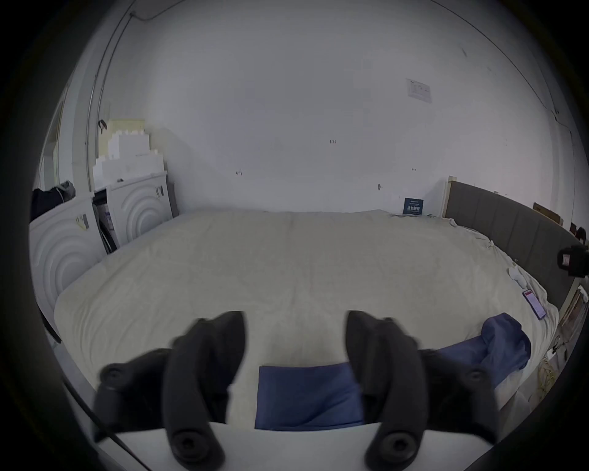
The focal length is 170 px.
### how far away is pixel x=241, y=231 from the camera in this shot
In centimetres, please.
approximately 78.7 cm

### Would you say pixel x=172, y=311 sits under 80 cm away from the camera? (Y/N)
Y

### For this image, is the camera closer to pixel x=298, y=84 or not, when compared with pixel x=204, y=164? (Y/N)
Y

### From this vantage point, how far off is pixel x=435, y=254? In centimetres, please.
approximately 54.5 cm

